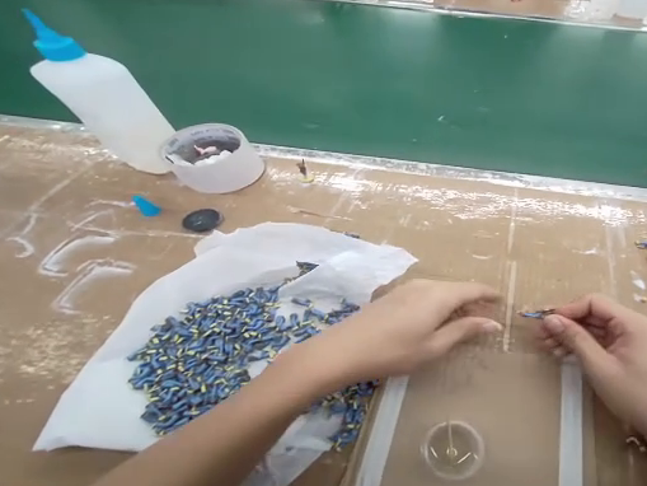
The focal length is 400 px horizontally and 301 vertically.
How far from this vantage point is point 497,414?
30.2 cm

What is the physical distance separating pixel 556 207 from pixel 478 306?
0.605ft

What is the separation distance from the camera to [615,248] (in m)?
0.35

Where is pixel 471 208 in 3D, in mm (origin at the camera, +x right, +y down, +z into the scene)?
(158, -49, 414)

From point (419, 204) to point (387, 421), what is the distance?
0.842ft

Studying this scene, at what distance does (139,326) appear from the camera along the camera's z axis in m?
0.39

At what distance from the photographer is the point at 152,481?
0.842 feet

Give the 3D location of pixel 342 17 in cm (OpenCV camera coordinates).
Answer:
(3.6, -70.7, 90.5)

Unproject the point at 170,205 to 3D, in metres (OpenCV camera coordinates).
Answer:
(-0.151, -0.056, 0.495)

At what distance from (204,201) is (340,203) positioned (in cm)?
14.5

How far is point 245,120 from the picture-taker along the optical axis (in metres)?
1.26

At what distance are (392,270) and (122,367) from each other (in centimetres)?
21.5

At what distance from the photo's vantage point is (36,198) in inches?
21.12

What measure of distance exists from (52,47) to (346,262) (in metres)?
0.33

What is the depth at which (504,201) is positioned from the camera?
16.16 inches

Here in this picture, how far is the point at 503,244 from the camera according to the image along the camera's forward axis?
0.38 m

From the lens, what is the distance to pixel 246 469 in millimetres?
278
